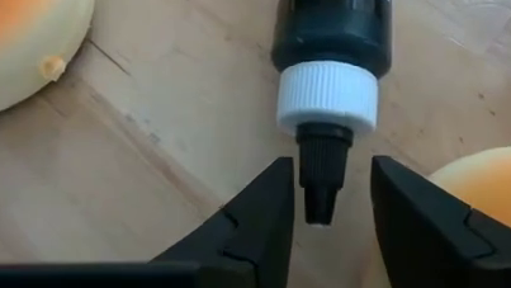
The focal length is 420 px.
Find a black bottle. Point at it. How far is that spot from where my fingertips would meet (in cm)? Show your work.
Where the fingertips would meet: pixel (343, 181), depth ≈ 10.9 cm
Black bottle: pixel (331, 55), depth ≈ 10.8 cm
Ahead = object depth − fingertip depth = 10.8 − 10.9 = -0.1 cm
Right of the fingertips ≈ -0.3 cm
Down from the fingertips ≈ -3.3 cm
Straight-line distance = √(ahead² + right² + down²) = √((-0.1)² + (-0.3)² + (-3.3)²) = 3.3 cm
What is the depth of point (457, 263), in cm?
6.2
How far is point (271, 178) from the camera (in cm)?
9.0
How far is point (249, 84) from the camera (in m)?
0.140
